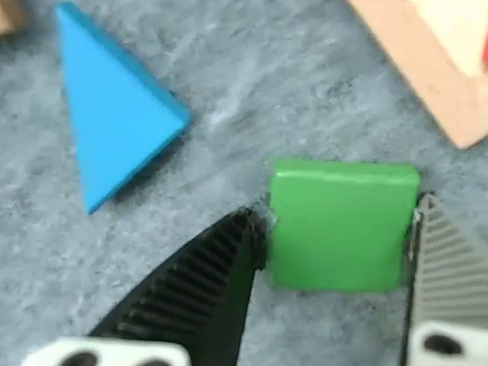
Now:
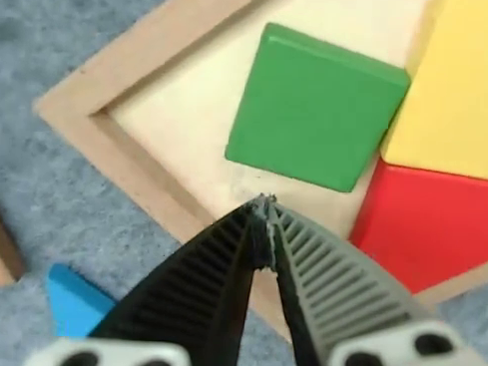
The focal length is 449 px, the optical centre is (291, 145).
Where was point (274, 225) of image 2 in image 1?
on the gripper
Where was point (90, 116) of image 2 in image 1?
out of view
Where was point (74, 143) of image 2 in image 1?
out of view
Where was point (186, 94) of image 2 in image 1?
out of view
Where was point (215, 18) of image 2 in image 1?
out of view
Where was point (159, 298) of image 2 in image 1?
on the gripper
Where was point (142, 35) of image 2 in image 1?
out of view
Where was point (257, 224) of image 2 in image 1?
on the gripper
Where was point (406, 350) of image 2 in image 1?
on the gripper
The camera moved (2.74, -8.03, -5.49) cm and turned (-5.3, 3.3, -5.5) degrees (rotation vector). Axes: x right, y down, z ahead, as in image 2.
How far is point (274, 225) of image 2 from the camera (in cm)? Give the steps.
In image 1: it moves with the camera, so can't triangulate
Depth by eye ≈ 11.7 cm
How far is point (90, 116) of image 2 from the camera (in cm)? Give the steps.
In image 1: out of view, so can't triangulate
Depth by eye ≈ 10.9 cm
